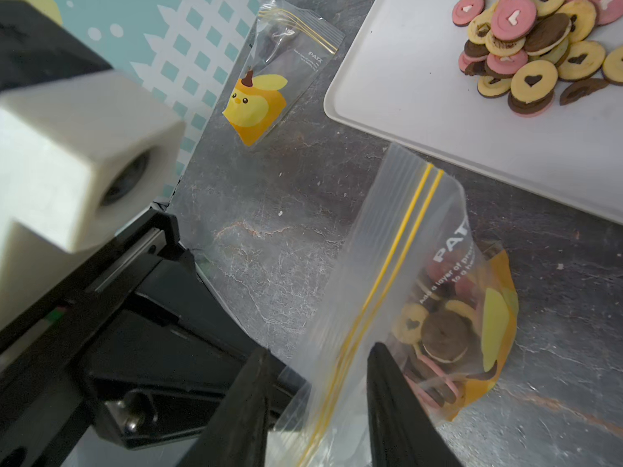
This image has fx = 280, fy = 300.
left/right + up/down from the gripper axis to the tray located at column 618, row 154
right by 217 mm / up by 32 mm

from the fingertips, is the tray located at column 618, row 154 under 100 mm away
no

